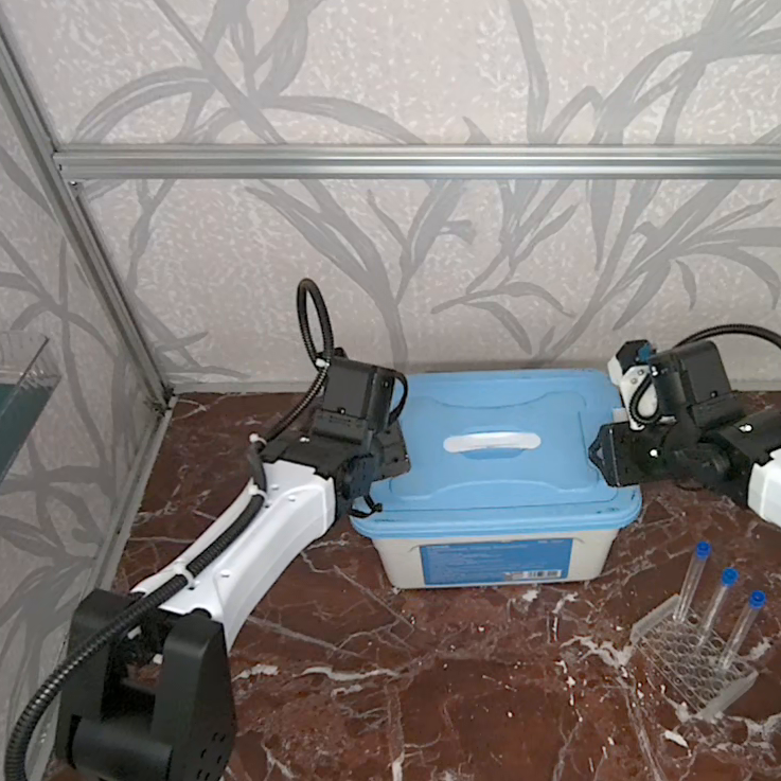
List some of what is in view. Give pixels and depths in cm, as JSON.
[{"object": "clear acrylic test tube rack", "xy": [702, 676], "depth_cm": 90.7}]
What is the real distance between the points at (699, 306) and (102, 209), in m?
0.844
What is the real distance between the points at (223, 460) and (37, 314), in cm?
30.8
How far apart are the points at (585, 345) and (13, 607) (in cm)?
85.1
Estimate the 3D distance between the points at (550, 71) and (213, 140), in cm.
42.0
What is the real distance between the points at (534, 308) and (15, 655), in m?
0.816
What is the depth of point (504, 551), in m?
0.930
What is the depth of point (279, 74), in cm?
90.5
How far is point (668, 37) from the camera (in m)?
0.878
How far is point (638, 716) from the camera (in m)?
0.904
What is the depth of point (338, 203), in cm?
103.2
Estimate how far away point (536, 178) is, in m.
1.018
